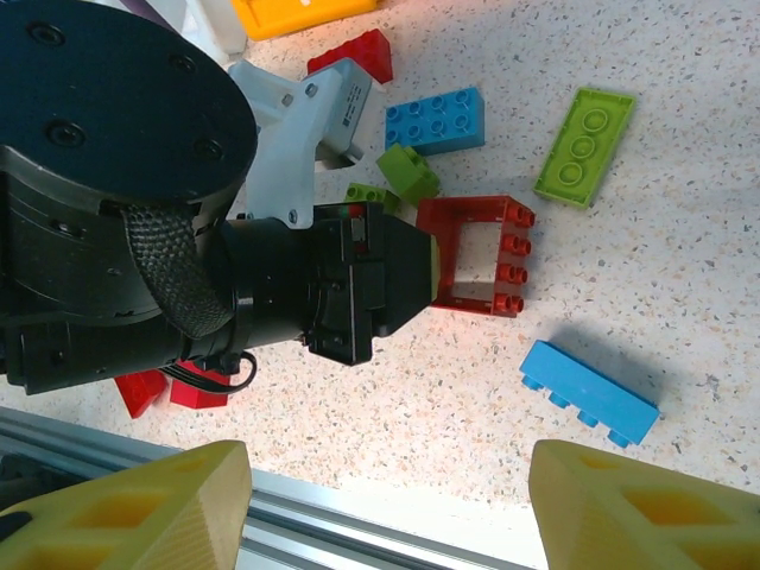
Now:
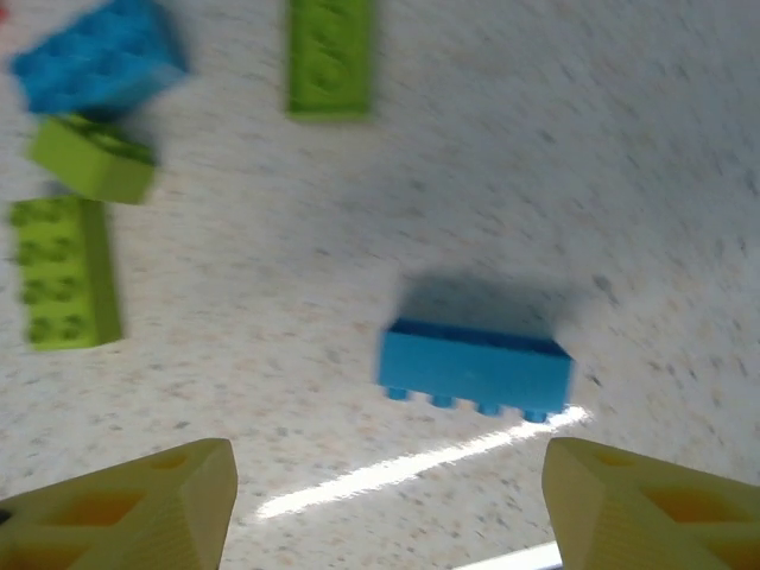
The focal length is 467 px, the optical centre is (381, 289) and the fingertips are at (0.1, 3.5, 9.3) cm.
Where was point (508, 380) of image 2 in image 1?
[609, 406]
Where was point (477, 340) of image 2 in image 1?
[598, 373]
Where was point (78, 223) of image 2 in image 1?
[382, 205]
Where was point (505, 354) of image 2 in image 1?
[613, 388]
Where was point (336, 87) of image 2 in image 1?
[571, 181]
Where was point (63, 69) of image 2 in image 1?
[413, 121]
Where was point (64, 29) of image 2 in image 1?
[423, 99]
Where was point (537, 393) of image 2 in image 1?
[625, 424]
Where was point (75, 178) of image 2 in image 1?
[397, 184]
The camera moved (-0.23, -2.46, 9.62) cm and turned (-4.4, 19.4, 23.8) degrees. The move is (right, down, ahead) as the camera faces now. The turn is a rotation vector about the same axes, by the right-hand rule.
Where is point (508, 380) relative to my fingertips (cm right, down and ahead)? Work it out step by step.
In image 1: (609, 406)
Lens distortion: small
Corrected for the turn = (609, 406) rotated by (4.4, -19.4, -23.8) degrees = (455, 299)
Parallax in y = 299 - 380 = -81 px
Pixels from centre = 299 - 289 = 10 px
Depth = (focal length * move down - pixels from centre * move ahead) / parallax = (467 * (-2.46) - 10 * 9.62) / (-81) = (-1148.82 - 96.2) / (-81) = -1245.02 / (-81) = 15.4 cm
Right of the camera = (x - centre x) * depth / focal length = (508 - 381) * 15.4 / 467 = 4.2 cm
Down from the camera = (y - centre y) * depth / focal length = (380 - 289) * 15.4 / 467 = 3.0 cm
Offset = (right, down, depth) - fingertips = (4.2, 3.0, 15.4) - (0.1, 3.5, 9.3) = (4.1, -0.5, 6.1) cm
Would the fingertips close on that exact spot? no
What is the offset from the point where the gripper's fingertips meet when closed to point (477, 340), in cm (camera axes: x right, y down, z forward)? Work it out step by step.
In image 1: (598, 373)
Lens distortion: small
Corrected for the turn = (598, 373) rotated by (4.4, -19.4, -23.8) degrees = (436, 276)
Parallax in y = 276 - 340 = -64 px
Pixels from centre = 276 - 289 = -13 px
Depth = (focal length * move down - pixels from centre * move ahead) / parallax = (467 * (-2.46) - (-13) * 9.62) / (-64) = (-1148.82 - (-125.06)) / (-64) = -1023.76 / (-64) = 16.0 cm
Right of the camera = (x - centre x) * depth / focal length = (477 - 381) * 16.0 / 467 = 3.3 cm
Down from the camera = (y - centre y) * depth / focal length = (340 - 289) * 16.0 / 467 = 1.7 cm
Offset = (right, down, depth) - fingertips = (3.3, 1.7, 16.0) - (0.1, 3.5, 9.3) = (3.2, -1.8, 6.7) cm
Would the fingertips close on that exact spot? no
